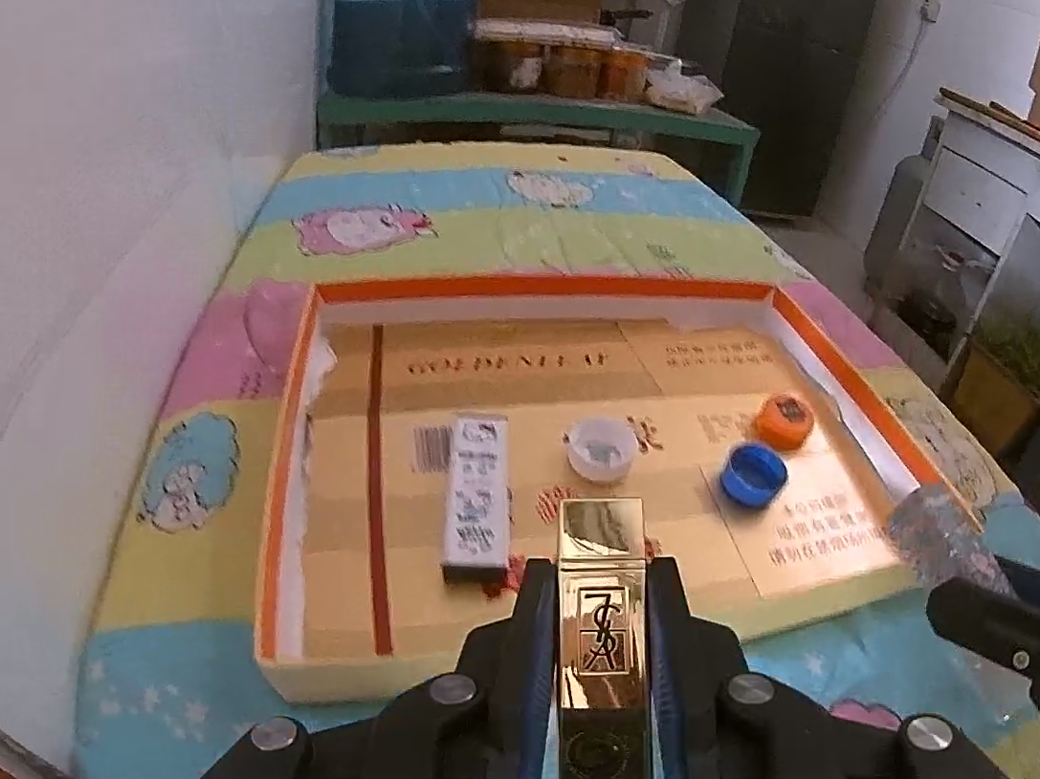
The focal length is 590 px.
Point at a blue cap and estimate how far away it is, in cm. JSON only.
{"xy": [756, 474], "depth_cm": 27.6}
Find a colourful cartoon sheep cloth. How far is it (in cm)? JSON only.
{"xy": [171, 685], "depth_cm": 15.1}
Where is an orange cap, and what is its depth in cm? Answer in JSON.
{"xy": [783, 422], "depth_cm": 29.6}
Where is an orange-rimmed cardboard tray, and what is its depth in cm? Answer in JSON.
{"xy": [358, 613], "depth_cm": 19.4}
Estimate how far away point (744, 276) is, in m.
0.474
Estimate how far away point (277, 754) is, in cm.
6.2
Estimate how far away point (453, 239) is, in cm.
44.0
